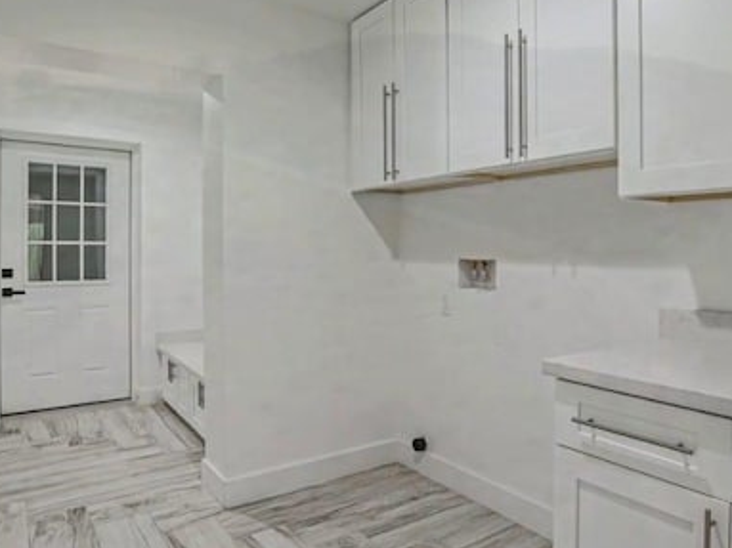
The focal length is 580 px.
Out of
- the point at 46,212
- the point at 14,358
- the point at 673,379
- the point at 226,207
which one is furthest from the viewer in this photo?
the point at 14,358

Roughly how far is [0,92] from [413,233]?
216cm

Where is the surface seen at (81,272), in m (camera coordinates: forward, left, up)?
(3.23, 1.54, 0.01)

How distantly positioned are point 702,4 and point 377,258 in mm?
1445

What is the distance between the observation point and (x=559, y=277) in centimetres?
169

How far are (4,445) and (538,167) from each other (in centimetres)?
255

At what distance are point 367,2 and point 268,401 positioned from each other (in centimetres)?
157

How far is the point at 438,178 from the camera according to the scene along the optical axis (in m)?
1.80

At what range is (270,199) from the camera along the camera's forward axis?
202cm

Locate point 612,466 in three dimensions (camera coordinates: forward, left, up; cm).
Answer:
(106, -45, -35)

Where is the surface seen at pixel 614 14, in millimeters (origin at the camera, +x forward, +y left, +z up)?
(1131, -495, 517)

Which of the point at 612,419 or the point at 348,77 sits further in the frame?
the point at 348,77

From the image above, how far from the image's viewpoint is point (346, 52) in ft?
6.92

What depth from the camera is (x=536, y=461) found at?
5.84ft

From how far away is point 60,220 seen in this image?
2.87 meters

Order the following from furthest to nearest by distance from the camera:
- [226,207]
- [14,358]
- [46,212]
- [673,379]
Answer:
[14,358], [46,212], [226,207], [673,379]

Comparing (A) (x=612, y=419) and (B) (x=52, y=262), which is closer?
(A) (x=612, y=419)

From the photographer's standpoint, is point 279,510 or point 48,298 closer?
point 279,510

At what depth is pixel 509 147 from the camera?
1.46 metres

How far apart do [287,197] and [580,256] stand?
100 cm

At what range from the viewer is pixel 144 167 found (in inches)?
129

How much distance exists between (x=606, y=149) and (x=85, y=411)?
9.67ft

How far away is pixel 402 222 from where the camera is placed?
2.30 m
